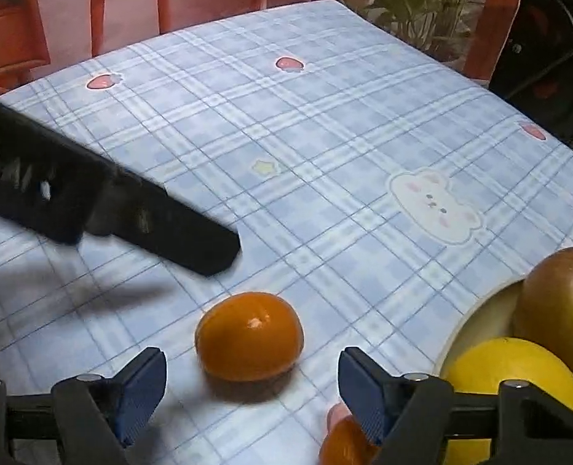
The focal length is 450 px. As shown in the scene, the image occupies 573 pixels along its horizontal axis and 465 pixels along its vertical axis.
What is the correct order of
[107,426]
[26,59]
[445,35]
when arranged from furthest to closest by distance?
[445,35] → [26,59] → [107,426]

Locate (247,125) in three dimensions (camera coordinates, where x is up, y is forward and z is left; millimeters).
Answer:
(72, 300, 25)

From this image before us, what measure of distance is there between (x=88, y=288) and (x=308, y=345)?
106 millimetres

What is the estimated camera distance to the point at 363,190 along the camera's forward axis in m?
0.27

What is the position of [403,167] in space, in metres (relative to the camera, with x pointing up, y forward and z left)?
(0.041, 0.284, -0.074)

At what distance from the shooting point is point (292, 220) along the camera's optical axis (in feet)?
0.80

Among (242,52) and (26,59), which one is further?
(26,59)

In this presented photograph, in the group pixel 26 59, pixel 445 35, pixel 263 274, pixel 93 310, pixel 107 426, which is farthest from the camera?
pixel 445 35

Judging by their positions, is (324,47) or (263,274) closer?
(263,274)

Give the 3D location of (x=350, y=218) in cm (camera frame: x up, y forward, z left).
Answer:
(0.8, 24.9, -3.5)

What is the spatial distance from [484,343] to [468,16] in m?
0.97

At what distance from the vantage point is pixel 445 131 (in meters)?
0.32

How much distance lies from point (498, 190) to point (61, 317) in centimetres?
26.9

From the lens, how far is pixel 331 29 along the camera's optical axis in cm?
43.7

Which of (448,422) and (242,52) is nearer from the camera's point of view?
(448,422)

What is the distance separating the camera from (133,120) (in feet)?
0.98

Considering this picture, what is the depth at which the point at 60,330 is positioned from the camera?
18.5 cm

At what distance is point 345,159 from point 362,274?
0.298 feet

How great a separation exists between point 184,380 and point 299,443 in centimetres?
5.3

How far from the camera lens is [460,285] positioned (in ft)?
0.73

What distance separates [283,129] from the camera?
0.30 metres

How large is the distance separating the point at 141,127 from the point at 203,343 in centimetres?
18.1

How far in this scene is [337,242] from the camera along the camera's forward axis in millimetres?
236
